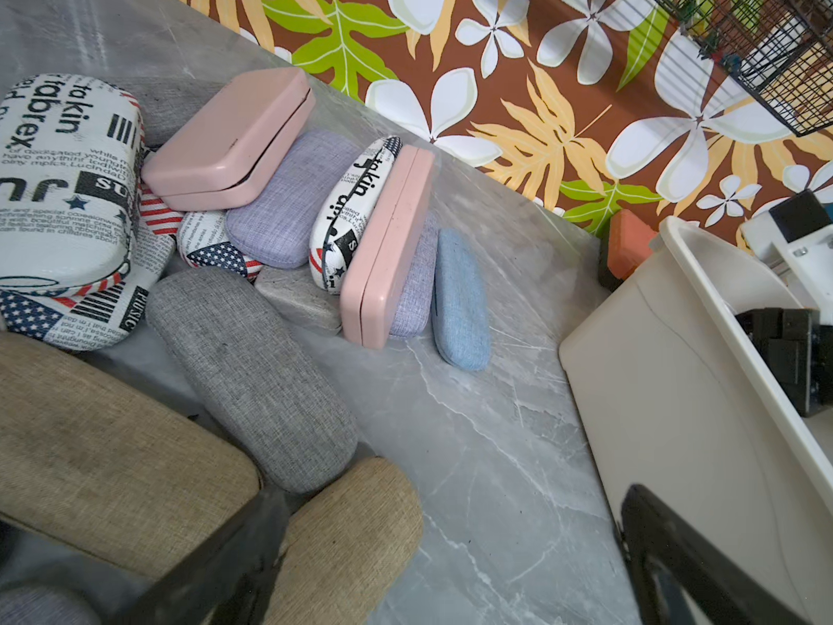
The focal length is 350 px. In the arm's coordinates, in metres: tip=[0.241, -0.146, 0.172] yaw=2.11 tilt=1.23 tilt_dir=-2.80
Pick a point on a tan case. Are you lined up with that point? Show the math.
Tan case: pixel (349, 520)
Spot straight below the gripper: (330, 565)
Error right in the image ~ 0.006 m
Error up in the image ~ 0.021 m
Image right, in the arm's axes = (cos(yaw), sin(yaw)) = (cos(2.11), sin(2.11)) = (-0.513, 0.858)
Image up, in the arm's axes = (-sin(yaw), cos(yaw)) = (-0.858, -0.513)
Move = error right * image right + error up * image up = 0.006 * (-0.513, 0.858) + 0.021 * (-0.858, -0.513) = (-0.021, -0.006) m
New position = tip + move = (0.241, -0.146) + (-0.021, -0.006) = (0.220, -0.152) m
Distance to move = sqrt((-0.021)**2 + (-0.006)**2) = 0.022 m
Lined up (within 0.02 m)? 0.022 >= 0.02, so no
